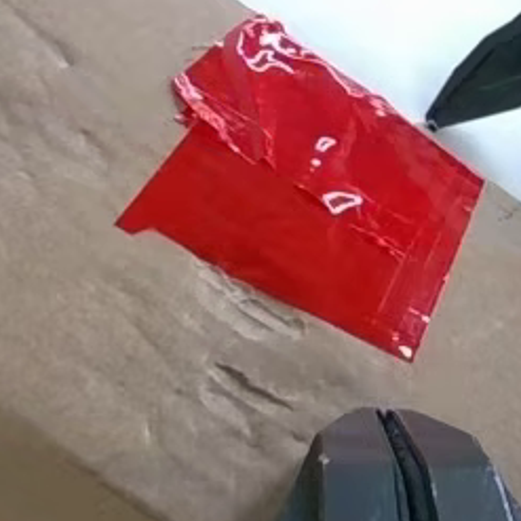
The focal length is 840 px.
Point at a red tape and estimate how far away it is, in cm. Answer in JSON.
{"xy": [300, 184], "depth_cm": 13.5}
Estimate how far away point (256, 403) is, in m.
0.109
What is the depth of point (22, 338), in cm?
10.1
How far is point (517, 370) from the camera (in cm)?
13.3
